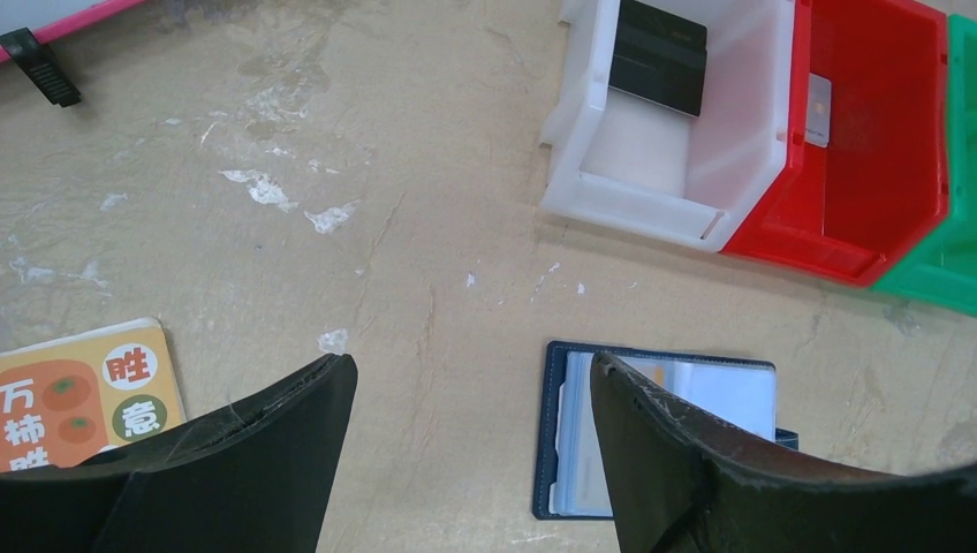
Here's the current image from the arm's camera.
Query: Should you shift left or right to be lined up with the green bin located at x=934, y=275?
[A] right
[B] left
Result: [A]
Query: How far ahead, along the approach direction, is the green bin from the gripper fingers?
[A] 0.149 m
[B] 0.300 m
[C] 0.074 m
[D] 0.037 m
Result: [A]
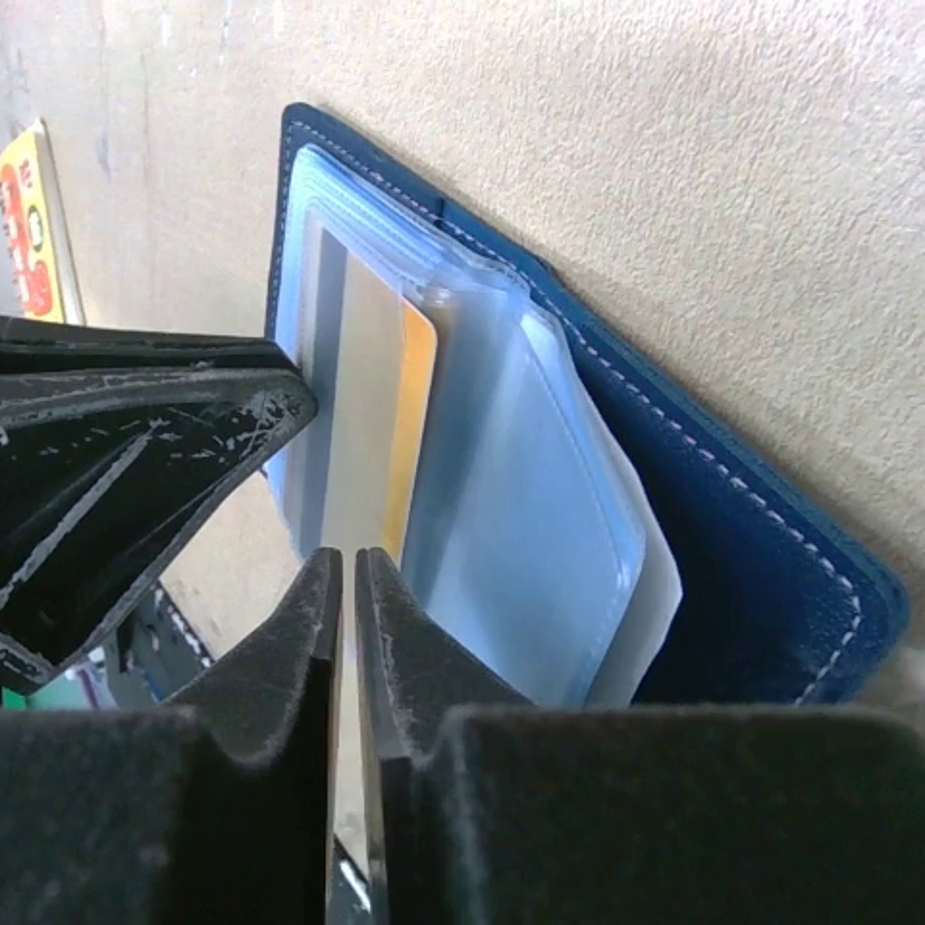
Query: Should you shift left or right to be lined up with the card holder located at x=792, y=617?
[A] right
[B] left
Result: [A]
